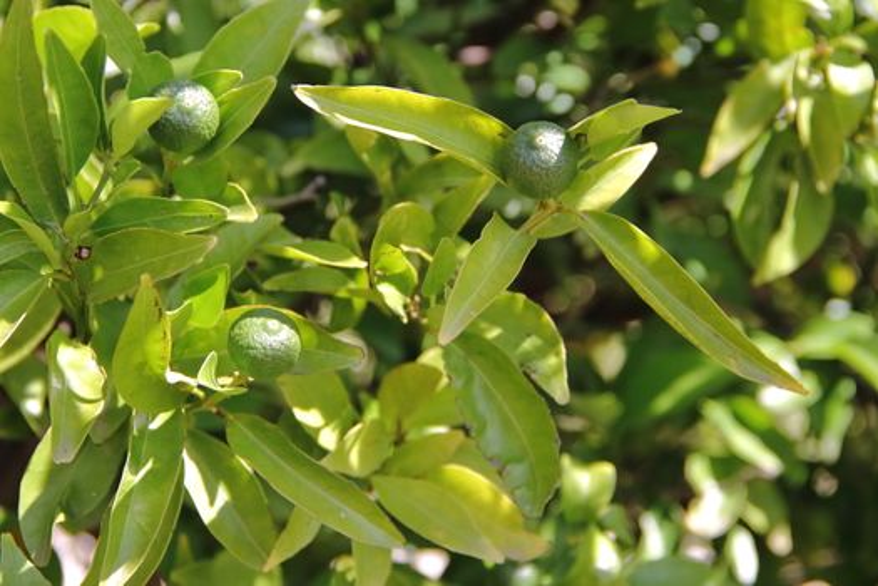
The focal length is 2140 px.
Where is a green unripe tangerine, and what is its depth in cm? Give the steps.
Pixel: (539, 159)
Opposite edges: (500, 168), (579, 153)
Size in the image = sqrt((579 - 500)**2 + (168 - 153)**2) = 80 px
True size ~ 2.4 cm
Distance from the camera = focal length * true size / size in the image = 2140 * 2.4 / 80 = 64.2 cm
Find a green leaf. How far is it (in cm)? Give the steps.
Pixel: (681, 300)
Opposite edges: (582, 213), (805, 392)
Size in the image = sqrt((805 - 582)**2 + (392 - 213)**2) = 286 px
True size ~ 8.4 cm
Distance from the camera = focal length * true size / size in the image = 2140 * 8.4 / 286 = 62.9 cm
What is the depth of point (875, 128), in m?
0.80
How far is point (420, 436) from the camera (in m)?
0.74
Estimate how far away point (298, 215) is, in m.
0.82
